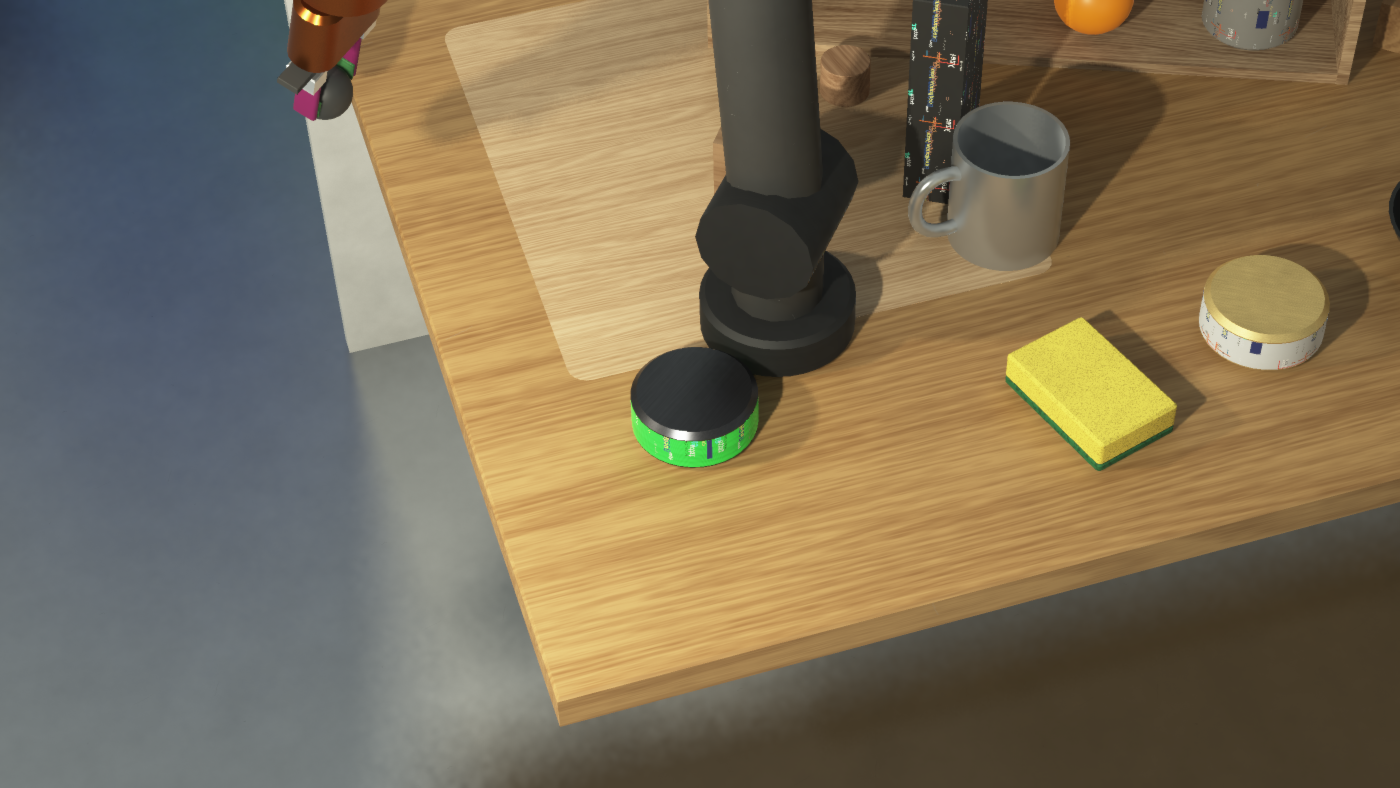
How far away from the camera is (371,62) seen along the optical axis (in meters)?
1.94

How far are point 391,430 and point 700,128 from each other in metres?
0.76

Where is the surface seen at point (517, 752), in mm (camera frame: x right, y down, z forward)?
(-166, 325, 2255)

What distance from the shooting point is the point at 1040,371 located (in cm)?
166.2

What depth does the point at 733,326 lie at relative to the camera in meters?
1.69

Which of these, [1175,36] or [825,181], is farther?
[1175,36]

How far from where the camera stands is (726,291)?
1708 mm

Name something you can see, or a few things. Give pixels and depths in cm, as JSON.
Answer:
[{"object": "mug", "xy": [996, 203], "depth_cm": 172.0}, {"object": "sponge", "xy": [1090, 393], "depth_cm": 164.7}]

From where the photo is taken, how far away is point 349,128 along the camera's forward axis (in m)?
2.39

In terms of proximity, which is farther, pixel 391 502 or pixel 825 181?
pixel 391 502

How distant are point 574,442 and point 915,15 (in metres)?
0.37

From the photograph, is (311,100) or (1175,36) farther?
(1175,36)

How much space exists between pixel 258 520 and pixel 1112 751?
85.7 centimetres

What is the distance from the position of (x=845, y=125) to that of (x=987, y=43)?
141mm

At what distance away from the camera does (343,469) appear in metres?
2.49

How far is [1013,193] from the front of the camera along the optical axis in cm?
171.1

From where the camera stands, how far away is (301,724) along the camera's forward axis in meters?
2.28

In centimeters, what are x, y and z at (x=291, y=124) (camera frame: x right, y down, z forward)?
(-46.9, -30.9, 285.0)
